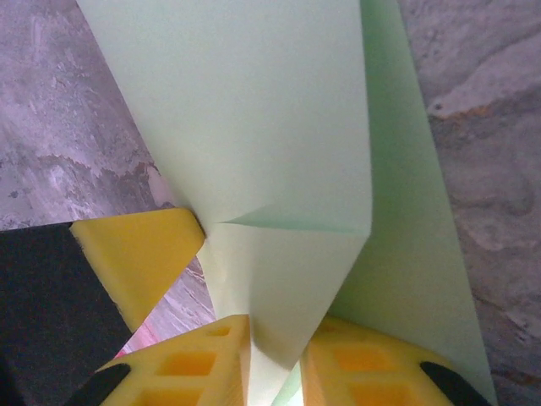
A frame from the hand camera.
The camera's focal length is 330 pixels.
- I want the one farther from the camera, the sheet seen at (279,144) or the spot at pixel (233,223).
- Between the sheet seen at (279,144) and the spot at pixel (233,223), the one lying at greater depth is the spot at pixel (233,223).
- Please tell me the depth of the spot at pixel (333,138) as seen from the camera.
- From the lens, the spot at pixel (333,138) is about 63 mm away.
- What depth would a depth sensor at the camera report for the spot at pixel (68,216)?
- From where the picture was taken, the spot at pixel (68,216) is about 315 mm away.
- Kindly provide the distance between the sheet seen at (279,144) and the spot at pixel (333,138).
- The estimated distance from the spot at pixel (333,138) to the sheet seen at (279,144) is 15 mm.
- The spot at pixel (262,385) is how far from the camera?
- The depth of the spot at pixel (262,385) is 100 mm.
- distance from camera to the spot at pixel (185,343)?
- Looking through the camera, the spot at pixel (185,343) is about 72 mm away.
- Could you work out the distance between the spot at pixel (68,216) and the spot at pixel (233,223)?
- From the spot at pixel (68,216) to the spot at pixel (233,223) it is 282 mm.
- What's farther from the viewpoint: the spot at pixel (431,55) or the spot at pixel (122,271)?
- Of the spot at pixel (431,55) and the spot at pixel (122,271), the one with the larger depth is the spot at pixel (122,271).
